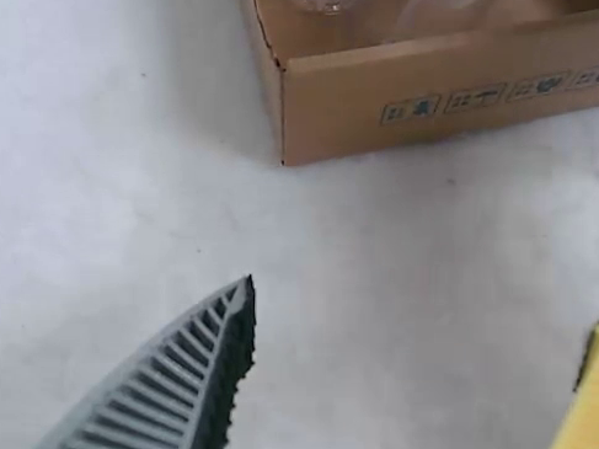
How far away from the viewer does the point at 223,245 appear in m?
0.18

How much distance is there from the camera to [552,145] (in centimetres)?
19.8

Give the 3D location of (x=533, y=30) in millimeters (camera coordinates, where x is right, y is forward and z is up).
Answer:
(60, 144, 50)

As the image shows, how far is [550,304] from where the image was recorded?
0.590 ft

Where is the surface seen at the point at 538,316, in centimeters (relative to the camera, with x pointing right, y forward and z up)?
(7.4, 17.8, -2.9)

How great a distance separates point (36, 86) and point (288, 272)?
11.3 centimetres

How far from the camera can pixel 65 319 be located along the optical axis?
0.17 metres

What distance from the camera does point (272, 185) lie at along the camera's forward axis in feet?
0.62

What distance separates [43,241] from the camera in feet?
0.58

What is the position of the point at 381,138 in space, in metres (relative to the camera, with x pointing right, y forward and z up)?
(0.027, 0.182, 0.028)

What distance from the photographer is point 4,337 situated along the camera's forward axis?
167mm

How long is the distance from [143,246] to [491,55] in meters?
0.12

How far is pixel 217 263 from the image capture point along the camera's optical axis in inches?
7.03

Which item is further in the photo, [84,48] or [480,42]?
[84,48]

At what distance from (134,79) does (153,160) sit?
34 millimetres

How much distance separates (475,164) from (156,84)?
0.12 m

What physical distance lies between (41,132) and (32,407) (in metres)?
0.09

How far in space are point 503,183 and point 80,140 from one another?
14.6cm

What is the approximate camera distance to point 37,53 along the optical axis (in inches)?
7.92
